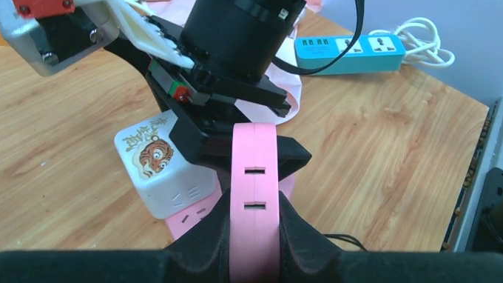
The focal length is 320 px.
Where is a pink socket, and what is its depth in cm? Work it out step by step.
Pixel: (254, 233)
Endpoints: (230, 208), (278, 208)
Size in the image = 278 - 230 = 48 px
Real size ~ 1.6 cm
Depth = focal length * real size / size in the image = 320 * 1.6 / 48 = 10.7 cm
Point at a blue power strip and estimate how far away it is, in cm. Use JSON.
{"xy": [376, 54], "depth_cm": 45.4}
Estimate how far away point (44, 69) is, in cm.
13.3
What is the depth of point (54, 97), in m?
0.35
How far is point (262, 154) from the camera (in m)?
0.11
